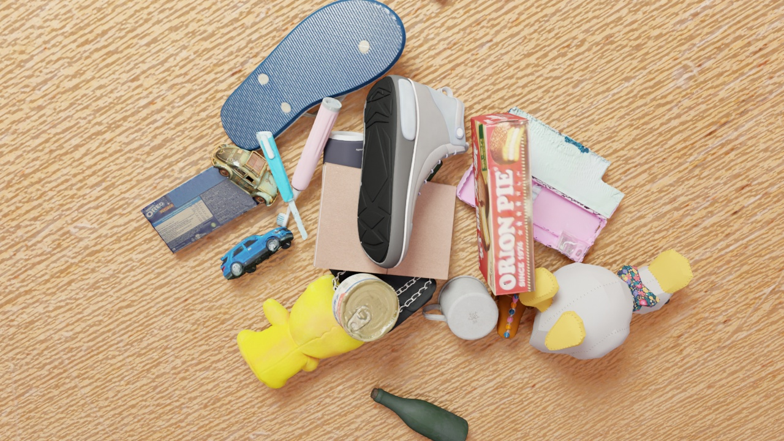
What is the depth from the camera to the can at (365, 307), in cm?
76.7
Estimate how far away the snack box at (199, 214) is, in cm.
82.7
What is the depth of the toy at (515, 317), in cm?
87.0
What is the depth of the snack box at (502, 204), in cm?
78.0
